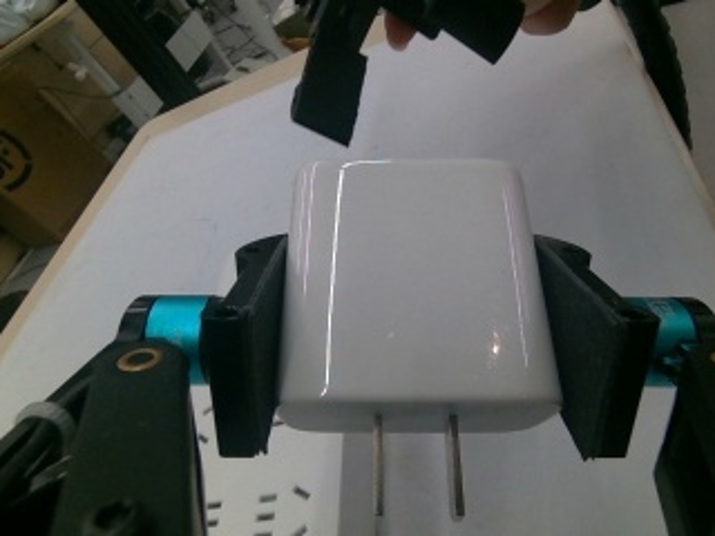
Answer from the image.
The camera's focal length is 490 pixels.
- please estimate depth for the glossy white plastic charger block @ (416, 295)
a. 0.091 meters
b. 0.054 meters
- a
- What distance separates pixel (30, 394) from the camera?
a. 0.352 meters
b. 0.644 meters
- a
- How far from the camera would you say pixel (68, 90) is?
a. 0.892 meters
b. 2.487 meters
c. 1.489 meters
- b
